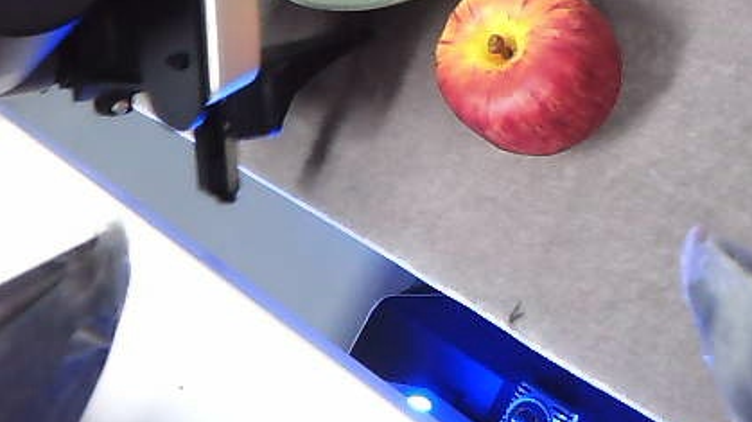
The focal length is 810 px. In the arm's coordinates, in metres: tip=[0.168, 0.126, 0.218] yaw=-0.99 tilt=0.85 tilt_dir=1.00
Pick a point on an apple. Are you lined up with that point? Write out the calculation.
Apple: pixel (528, 60)
Spot straight below the gripper: (631, 352)
Gap right in the image ≈ -0.017 m
Gap up in the image ≈ 0.097 m
Image right, in the arm's axes = (cos(yaw), sin(yaw)) = (cos(-0.99), sin(-0.99)) = (0.549, -0.836)
Image up, in the arm's axes = (-sin(yaw), cos(yaw)) = (0.836, 0.549)
Move = gap right × image right + gap up × image up = -0.017 × (0.549, -0.836) + 0.097 × (0.836, 0.549) = (0.072, 0.067) m
Goal = tip + move = (0.168, 0.126) + (0.072, 0.067) = (0.240, 0.193) m
Distance to move = √(0.072² + 0.067²) = 0.098 m
Lined up (within 0.02 m)? 0.098 ≥ 0.02, so no
